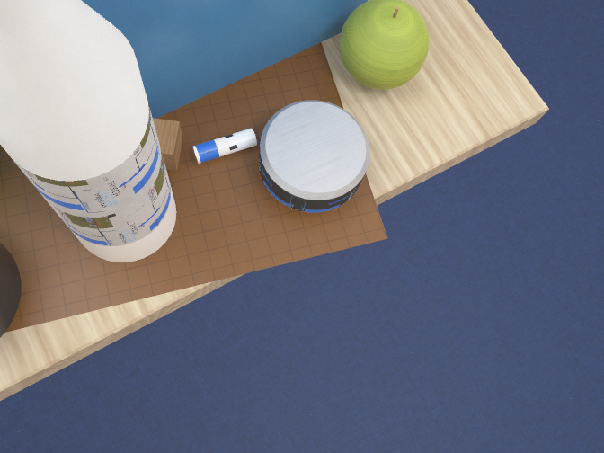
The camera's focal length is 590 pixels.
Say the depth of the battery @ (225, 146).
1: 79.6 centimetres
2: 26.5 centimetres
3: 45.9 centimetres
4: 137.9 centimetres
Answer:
3
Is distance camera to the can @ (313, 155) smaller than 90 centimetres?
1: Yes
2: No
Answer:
1
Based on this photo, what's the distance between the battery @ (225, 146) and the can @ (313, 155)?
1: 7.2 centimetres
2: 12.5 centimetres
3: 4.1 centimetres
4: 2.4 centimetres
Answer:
1
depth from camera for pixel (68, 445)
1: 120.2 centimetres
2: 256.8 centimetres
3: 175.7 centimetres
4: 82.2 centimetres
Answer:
1
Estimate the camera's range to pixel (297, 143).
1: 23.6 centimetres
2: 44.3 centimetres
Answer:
2
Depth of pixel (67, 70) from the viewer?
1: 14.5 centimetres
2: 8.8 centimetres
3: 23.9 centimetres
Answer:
3
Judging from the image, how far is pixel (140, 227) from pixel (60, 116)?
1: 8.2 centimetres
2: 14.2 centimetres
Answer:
2
